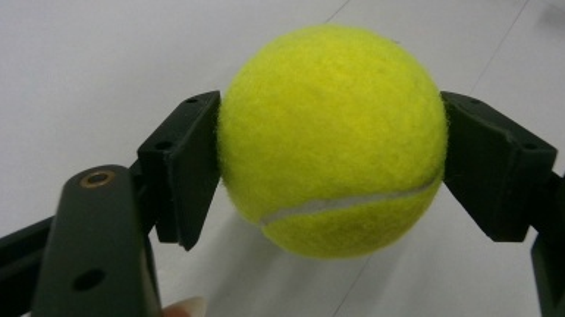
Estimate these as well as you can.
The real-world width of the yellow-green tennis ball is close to 6 centimetres.
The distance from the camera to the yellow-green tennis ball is 8 centimetres.
